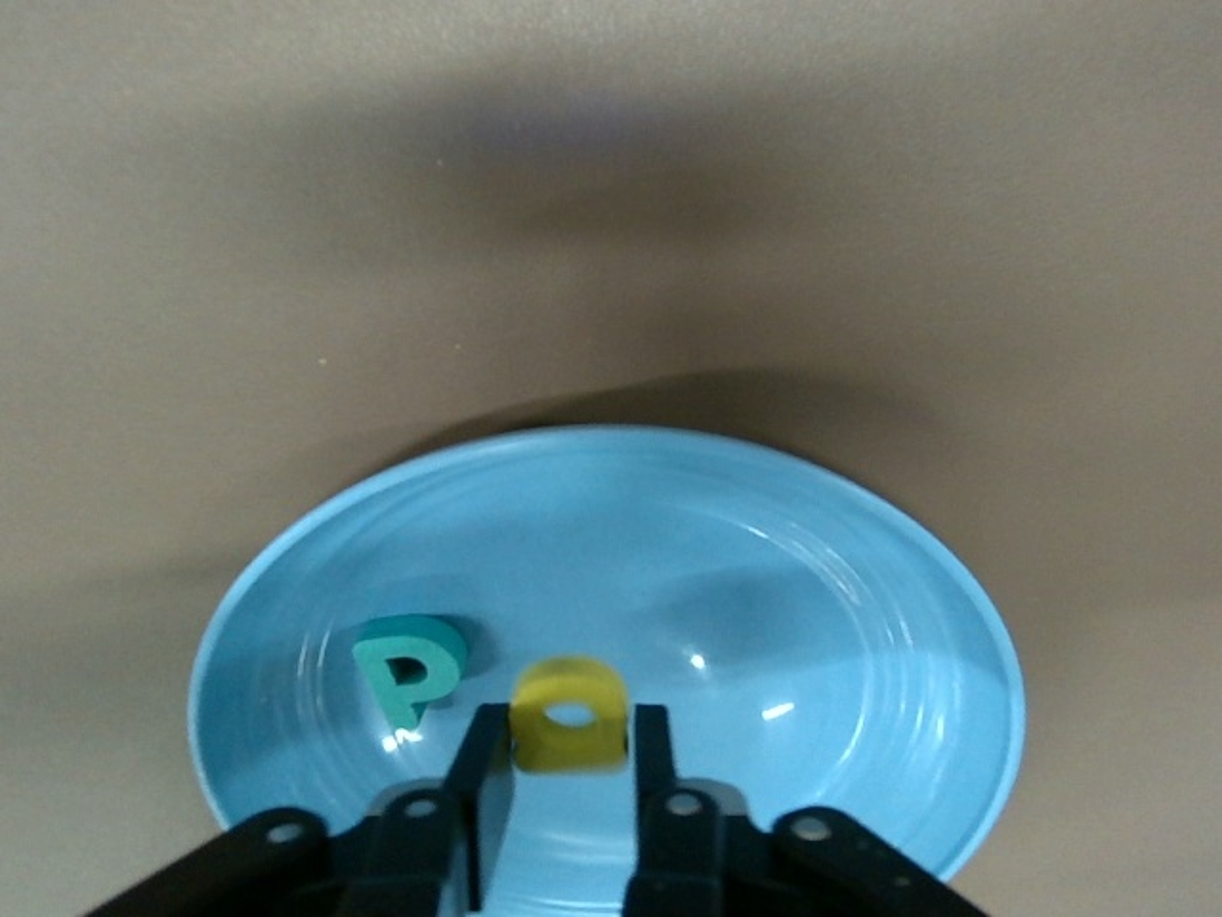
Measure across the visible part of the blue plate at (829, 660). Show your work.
Actual size ≈ 17.3 cm
Edges: (218, 610), (1018, 667)
Apparent size = √((1018 − 218)² + (667 − 610)²) = 802 px
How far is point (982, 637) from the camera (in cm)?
16.3
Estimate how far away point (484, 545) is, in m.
0.168
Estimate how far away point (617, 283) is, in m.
0.145
